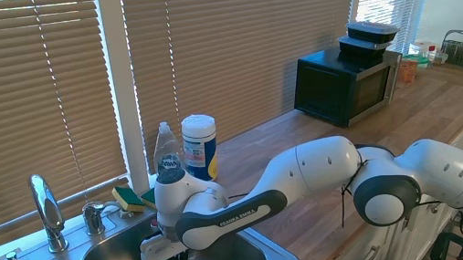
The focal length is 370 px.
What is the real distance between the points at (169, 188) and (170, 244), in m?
0.19
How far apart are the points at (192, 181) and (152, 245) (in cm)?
20.5
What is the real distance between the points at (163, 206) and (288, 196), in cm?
30.4
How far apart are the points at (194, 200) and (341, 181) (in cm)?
32.5
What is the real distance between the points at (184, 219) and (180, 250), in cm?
23.3
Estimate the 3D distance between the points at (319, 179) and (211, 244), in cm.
27.1
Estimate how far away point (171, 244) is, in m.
0.96
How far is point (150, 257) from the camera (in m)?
0.94
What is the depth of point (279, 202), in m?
0.75
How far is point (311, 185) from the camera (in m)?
0.76
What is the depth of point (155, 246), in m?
0.93
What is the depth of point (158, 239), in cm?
93.5
